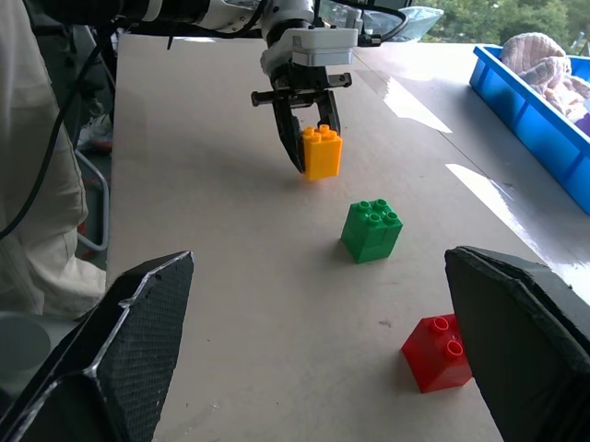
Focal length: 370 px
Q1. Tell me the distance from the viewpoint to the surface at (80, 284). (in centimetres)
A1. about 80.8 cm

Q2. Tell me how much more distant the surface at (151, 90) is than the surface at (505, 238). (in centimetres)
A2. about 11.9 cm

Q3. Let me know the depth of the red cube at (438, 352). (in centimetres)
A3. about 19.8 cm

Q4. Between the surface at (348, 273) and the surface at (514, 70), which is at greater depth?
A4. the surface at (514, 70)

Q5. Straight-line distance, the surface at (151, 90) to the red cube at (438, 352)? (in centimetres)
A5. about 42.4 cm

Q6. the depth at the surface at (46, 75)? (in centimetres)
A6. about 51.4 cm

